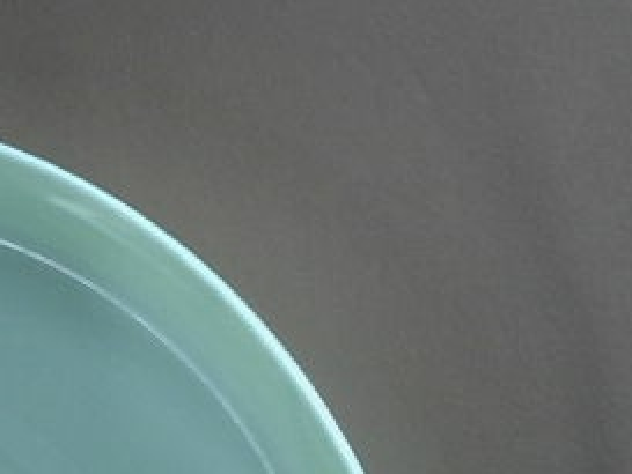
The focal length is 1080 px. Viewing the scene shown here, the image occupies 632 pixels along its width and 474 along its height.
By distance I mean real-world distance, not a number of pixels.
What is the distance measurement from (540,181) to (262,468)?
5.9 cm

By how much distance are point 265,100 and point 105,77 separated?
26 millimetres

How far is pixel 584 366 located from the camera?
158 mm

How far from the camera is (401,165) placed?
164 mm

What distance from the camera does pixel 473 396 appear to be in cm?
15.8

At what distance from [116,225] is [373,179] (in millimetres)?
39

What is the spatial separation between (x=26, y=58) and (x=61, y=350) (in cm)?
4.7

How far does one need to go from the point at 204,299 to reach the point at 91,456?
2.9 cm

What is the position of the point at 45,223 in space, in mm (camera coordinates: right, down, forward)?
(-40, -2, 159)

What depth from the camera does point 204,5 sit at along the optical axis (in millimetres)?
171

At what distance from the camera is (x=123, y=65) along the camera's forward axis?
0.170 m

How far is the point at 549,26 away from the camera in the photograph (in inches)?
6.54

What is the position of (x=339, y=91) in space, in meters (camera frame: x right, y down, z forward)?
(0.004, -0.023, 0.167)

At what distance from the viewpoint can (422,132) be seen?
0.165 metres

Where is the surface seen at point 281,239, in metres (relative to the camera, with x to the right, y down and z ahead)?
(-0.005, 0.000, 0.164)

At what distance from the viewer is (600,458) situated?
15.6 centimetres

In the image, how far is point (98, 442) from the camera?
15.8 cm

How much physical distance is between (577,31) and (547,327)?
0.046 meters
